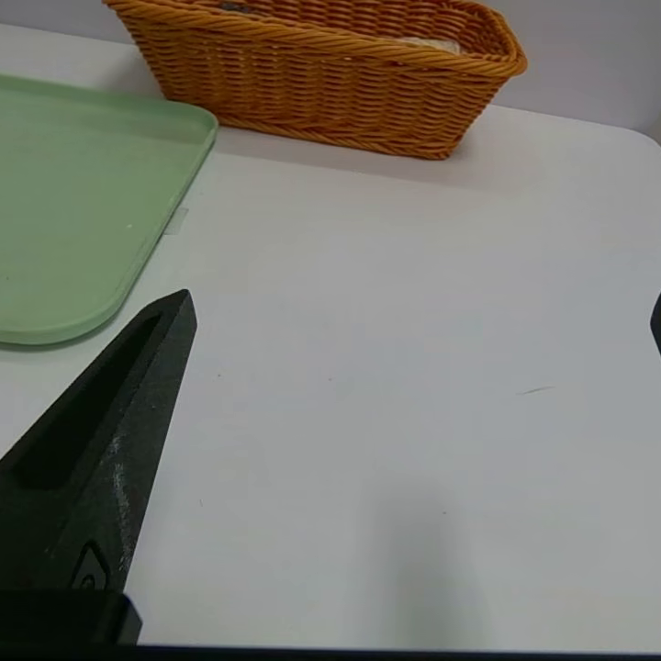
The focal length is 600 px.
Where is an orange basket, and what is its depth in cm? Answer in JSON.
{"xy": [328, 77], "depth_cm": 42.5}
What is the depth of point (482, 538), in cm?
20.5
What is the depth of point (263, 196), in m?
0.373
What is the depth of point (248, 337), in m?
0.266
